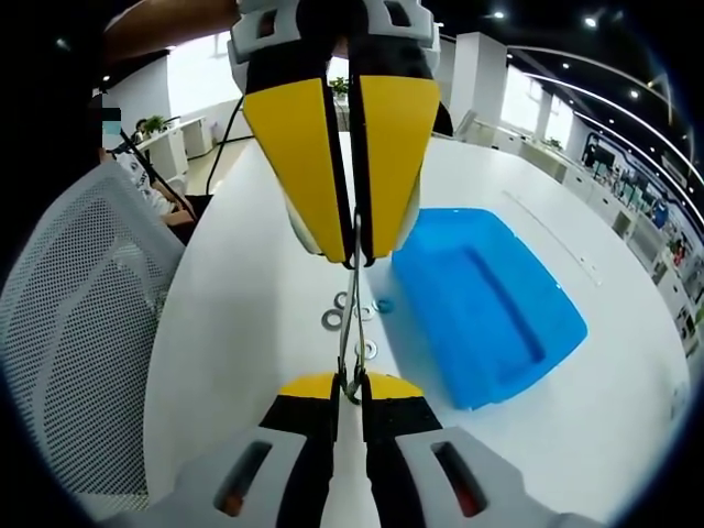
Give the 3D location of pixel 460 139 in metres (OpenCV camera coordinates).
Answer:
(1.051, -1.282, 1.860)

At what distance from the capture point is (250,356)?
0.148 metres

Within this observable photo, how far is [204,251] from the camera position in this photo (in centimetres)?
22.9

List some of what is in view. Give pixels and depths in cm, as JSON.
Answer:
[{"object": "washers", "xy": [332, 319], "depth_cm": 17.7}, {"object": "container", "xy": [484, 303], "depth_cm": 19.1}]

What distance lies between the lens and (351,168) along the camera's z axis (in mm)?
410

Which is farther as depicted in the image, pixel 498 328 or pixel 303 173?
pixel 498 328

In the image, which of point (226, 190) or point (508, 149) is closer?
point (226, 190)

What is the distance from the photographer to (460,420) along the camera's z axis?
11.9 centimetres

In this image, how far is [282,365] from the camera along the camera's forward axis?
14.6cm

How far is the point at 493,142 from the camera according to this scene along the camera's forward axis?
2.826 m

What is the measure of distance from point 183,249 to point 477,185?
1.721 ft

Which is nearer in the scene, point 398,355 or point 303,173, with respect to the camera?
point 303,173

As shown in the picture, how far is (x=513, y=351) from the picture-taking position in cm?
15.4

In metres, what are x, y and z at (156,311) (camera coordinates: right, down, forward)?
(-0.224, 0.048, 0.191)

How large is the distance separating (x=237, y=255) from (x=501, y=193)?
49.3 centimetres

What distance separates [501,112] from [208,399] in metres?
5.149

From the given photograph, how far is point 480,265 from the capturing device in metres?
0.225

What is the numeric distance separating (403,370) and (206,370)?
0.144m
